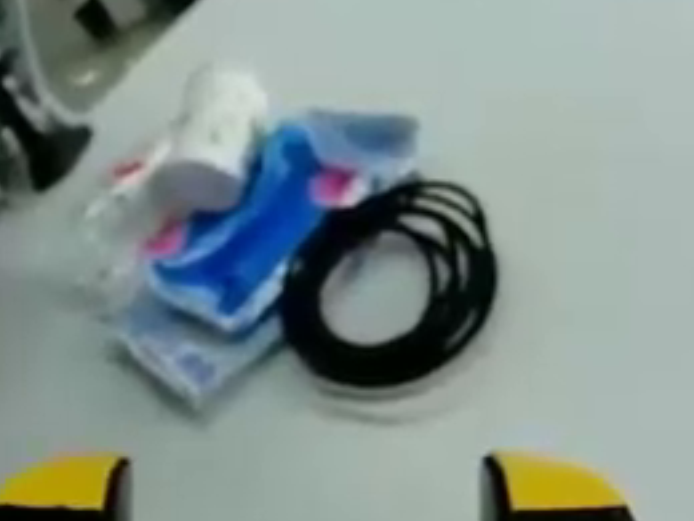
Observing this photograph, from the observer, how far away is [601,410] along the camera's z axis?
0.678 ft

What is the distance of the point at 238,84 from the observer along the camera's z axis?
0.348 metres

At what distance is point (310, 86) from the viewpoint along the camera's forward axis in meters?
0.477

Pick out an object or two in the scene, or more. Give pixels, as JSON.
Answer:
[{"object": "coiled black cable", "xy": [388, 289]}]

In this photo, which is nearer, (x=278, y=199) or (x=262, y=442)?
(x=262, y=442)

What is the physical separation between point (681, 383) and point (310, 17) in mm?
545

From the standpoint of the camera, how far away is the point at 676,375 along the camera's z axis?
0.202 m

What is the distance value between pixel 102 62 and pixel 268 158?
382.3cm

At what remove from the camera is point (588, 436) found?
201mm

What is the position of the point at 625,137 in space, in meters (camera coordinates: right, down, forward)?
(0.166, -0.068, 0.299)

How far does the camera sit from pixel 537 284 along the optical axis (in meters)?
0.260

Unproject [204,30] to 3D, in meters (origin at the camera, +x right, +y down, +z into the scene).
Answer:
(-0.193, -0.315, 0.714)

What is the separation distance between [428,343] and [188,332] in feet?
0.439

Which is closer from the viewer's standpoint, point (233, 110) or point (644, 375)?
point (644, 375)

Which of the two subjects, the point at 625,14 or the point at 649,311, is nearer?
the point at 649,311

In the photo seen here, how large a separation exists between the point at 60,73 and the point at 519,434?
14.386ft

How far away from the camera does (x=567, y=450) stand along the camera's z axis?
0.201 meters

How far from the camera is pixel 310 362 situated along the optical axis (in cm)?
26.0
